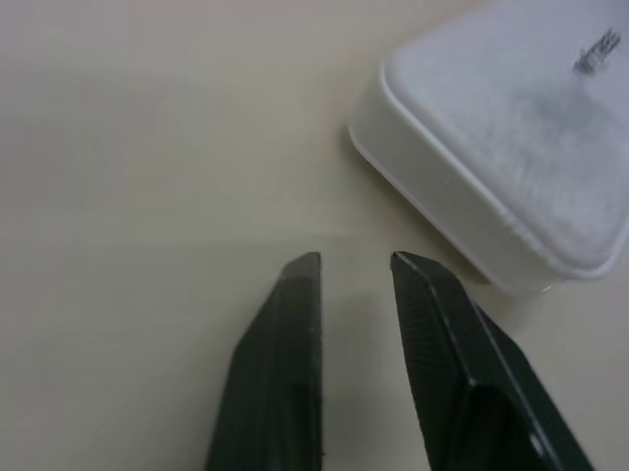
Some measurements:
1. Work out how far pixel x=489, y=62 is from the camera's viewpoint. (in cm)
11 cm
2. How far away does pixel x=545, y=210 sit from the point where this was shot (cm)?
9 cm
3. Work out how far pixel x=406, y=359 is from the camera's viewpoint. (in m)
0.08 m
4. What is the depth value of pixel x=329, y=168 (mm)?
122 mm
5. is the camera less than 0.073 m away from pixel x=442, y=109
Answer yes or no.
no
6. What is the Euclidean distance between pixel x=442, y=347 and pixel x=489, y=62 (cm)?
9 cm
